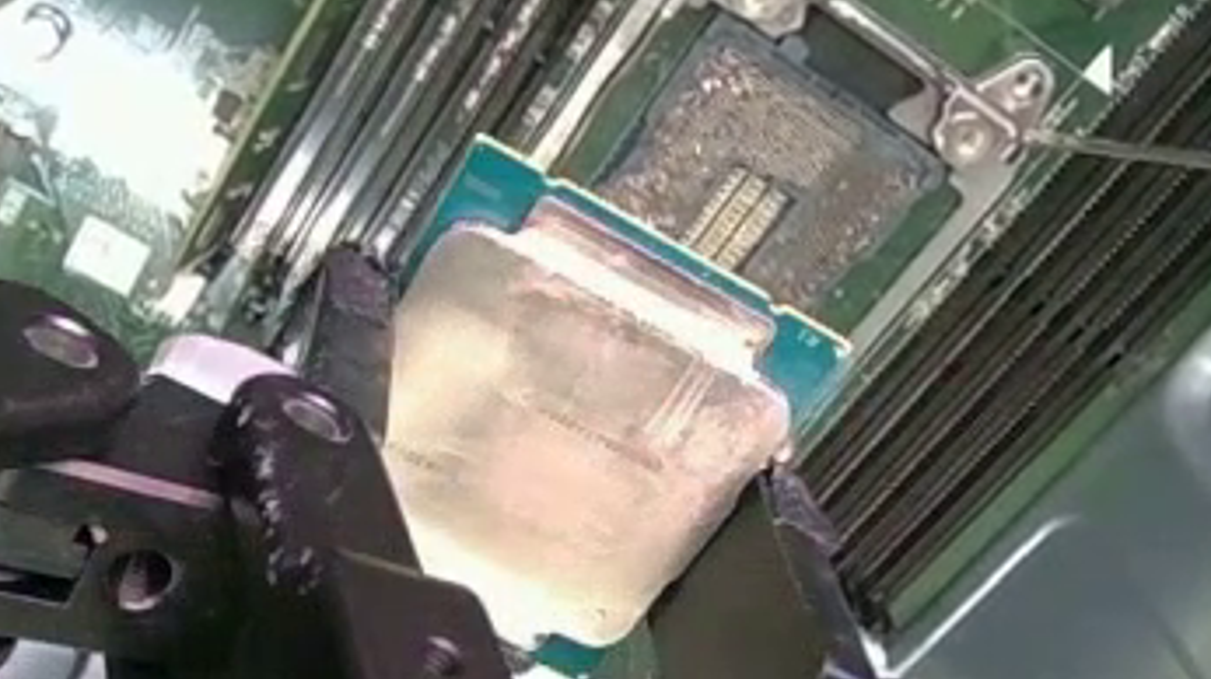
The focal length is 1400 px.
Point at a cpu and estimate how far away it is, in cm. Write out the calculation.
Position in the image: (589, 428)
Edges: (392, 324), (722, 515)
Span in the image = sqrt((722 - 392)^2 + (515 - 324)^2) = 381 px
Actual span: about 4.1 cm
Depth = focal length * actual span / span in the image = 1400 * 4.1 / 381 = 15.1 cm
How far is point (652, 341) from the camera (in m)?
0.139
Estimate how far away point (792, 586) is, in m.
0.136
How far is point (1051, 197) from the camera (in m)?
0.249
